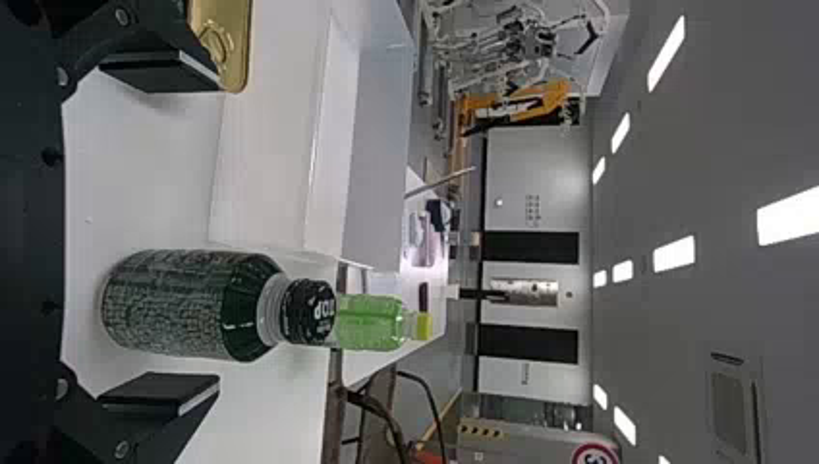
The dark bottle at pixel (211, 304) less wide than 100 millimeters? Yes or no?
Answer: yes
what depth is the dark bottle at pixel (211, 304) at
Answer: about 225 millimeters
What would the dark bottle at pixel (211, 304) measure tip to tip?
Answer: about 136 millimeters
